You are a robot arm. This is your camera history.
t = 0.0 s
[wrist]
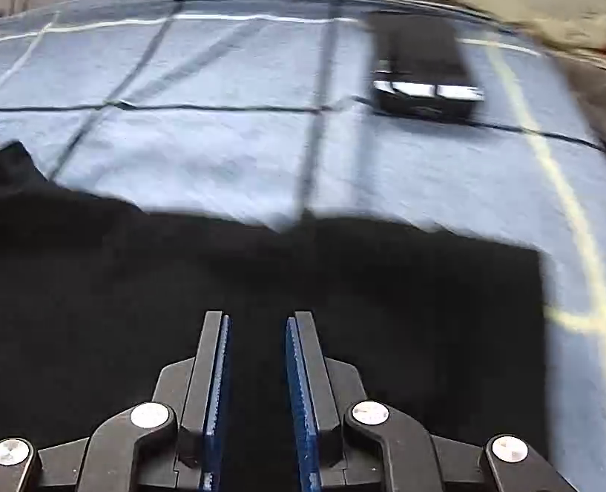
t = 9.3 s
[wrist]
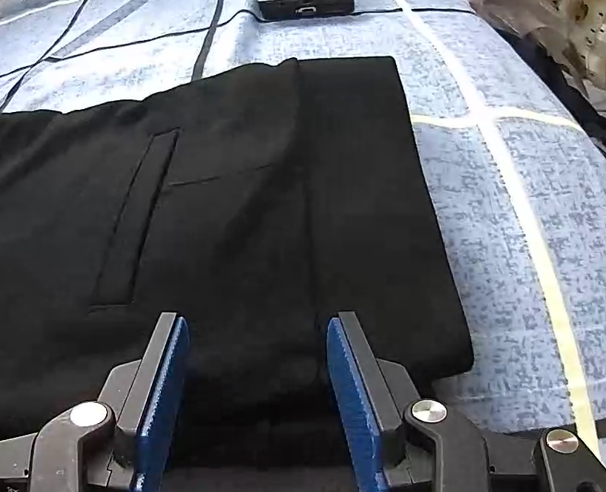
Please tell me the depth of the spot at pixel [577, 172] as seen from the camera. It's about 7.1 inches away.
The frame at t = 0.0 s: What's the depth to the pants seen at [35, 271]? It's about 7.6 inches away.
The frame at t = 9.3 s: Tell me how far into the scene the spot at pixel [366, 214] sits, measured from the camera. It's about 6.0 inches away.
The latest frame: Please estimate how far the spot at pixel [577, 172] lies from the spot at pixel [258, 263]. About 5.9 inches apart.
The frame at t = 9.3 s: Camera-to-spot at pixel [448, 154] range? The spot at pixel [448, 154] sits about 7.7 inches away.
